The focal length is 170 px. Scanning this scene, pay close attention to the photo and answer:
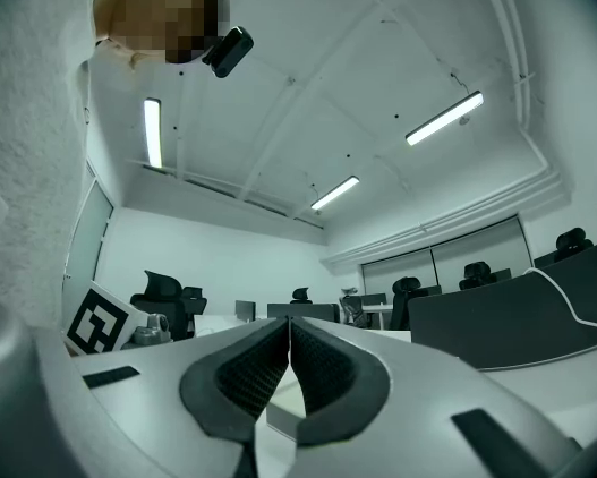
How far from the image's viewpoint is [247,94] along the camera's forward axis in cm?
184.3

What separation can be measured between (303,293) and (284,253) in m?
1.735

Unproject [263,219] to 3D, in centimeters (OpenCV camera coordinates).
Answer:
(-83.9, -47.2, 400.7)

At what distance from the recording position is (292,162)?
310.8 centimetres

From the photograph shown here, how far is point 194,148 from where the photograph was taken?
103.26 inches

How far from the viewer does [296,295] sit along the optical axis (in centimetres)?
251.3

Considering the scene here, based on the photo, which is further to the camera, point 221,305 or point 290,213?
point 290,213

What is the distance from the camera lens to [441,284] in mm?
2760

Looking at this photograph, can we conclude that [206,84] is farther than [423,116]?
No

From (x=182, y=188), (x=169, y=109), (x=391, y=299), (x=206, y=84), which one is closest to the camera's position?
(x=206, y=84)

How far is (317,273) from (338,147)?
299.3 cm

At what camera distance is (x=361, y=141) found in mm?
2623

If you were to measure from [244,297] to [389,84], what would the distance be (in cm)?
422.1

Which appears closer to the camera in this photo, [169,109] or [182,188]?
[169,109]

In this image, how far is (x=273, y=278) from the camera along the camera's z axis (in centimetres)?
364.7

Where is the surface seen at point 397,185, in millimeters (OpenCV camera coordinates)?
(2244, -1189, 3500)

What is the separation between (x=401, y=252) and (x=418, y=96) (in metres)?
2.961

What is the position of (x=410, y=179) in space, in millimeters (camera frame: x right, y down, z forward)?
(2446, -1252, 3245)

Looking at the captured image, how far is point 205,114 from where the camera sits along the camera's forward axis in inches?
80.56

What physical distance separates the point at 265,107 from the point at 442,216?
3237mm

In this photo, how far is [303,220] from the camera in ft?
15.568

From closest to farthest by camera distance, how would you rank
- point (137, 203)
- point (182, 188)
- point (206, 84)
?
point (206, 84)
point (137, 203)
point (182, 188)

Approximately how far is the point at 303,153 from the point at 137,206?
3.323 m
